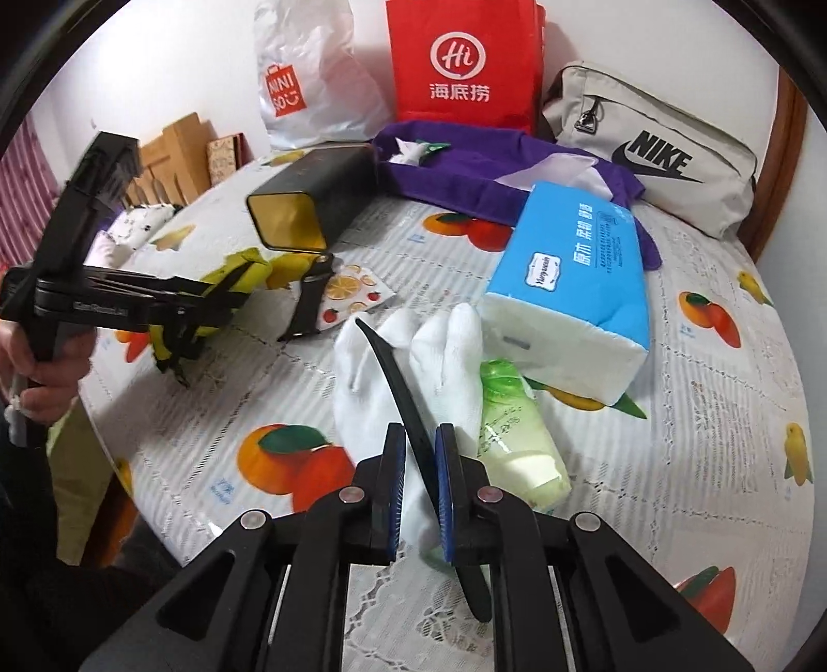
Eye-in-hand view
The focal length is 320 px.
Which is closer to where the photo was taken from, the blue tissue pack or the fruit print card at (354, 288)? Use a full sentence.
Looking at the blue tissue pack and the fruit print card at (354, 288), what sits nearer the lens is the blue tissue pack.

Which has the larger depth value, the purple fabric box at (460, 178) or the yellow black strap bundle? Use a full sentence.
Checking the purple fabric box at (460, 178) against the yellow black strap bundle, the farther from the camera turns out to be the purple fabric box.

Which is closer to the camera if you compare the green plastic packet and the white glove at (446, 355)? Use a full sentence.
Comparing the green plastic packet with the white glove at (446, 355), the nearer to the camera is the green plastic packet.

